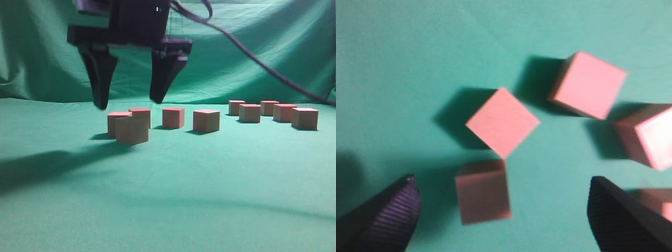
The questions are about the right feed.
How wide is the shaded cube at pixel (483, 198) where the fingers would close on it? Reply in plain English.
Approximately 1.1 inches.
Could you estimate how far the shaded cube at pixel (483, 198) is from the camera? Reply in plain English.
Somewhere near 5.8 inches.
